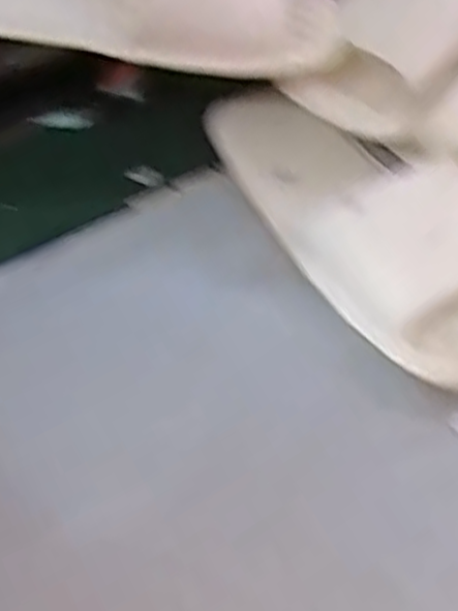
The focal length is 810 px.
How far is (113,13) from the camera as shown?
1.314ft

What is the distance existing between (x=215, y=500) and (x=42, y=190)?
225 mm

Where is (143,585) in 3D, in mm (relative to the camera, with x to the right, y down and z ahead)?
(-36, 117, 356)

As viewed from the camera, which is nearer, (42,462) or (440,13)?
(42,462)

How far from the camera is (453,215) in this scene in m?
0.418

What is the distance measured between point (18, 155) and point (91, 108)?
0.186 feet

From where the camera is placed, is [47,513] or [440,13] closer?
[47,513]

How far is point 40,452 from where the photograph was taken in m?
0.378

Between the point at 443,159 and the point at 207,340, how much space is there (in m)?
0.157

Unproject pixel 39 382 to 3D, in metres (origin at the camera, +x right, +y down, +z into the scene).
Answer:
(-0.091, 0.036, 0.395)

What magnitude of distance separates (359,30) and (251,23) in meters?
0.082

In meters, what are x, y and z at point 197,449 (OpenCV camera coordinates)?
(-0.015, 0.066, 0.388)

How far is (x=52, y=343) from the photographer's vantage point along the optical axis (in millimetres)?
403

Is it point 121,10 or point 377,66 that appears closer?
point 121,10

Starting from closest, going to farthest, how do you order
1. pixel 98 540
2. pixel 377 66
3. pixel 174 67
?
pixel 98 540 → pixel 174 67 → pixel 377 66

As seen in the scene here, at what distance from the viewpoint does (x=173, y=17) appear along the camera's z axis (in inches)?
15.93

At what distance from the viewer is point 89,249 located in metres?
0.438

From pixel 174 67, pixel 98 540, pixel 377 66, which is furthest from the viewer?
pixel 377 66

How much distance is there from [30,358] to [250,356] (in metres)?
0.108

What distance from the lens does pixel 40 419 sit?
0.386 metres

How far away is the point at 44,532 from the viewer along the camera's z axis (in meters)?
0.363

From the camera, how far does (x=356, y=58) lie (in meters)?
0.473

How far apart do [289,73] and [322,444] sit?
0.201 metres
